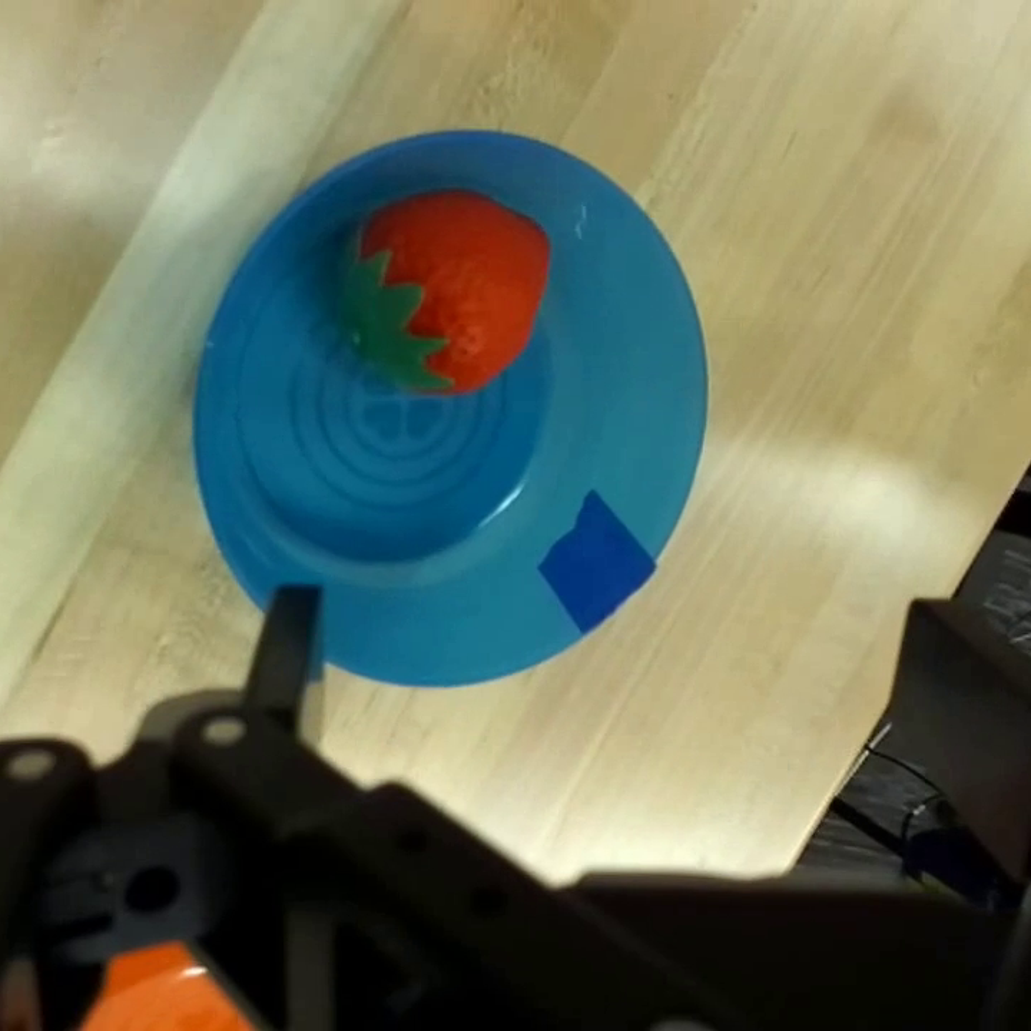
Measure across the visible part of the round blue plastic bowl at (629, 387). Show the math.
Actual size ~ 12.3 cm
Edges: (449, 132), (449, 686)
Size in pixels = 686 - 132 = 554 px
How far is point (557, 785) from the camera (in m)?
0.321
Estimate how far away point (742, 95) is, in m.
0.291
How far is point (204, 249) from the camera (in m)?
0.247
